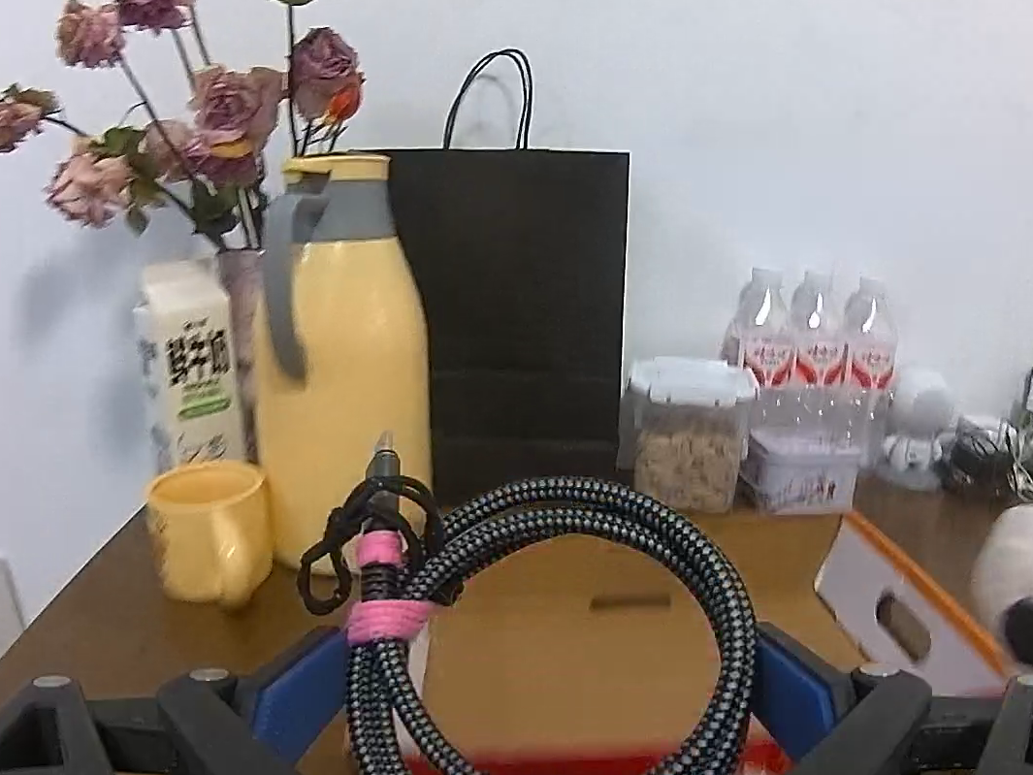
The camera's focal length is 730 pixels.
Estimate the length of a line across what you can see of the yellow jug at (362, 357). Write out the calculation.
Physical span ≈ 13.1 cm
Opposite edges: (253, 362), (427, 355)
Span in the image = √((427 - 253)² + (362 - 355)²) = 174 px
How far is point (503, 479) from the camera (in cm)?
67.1
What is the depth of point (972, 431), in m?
0.74
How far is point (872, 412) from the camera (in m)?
0.74
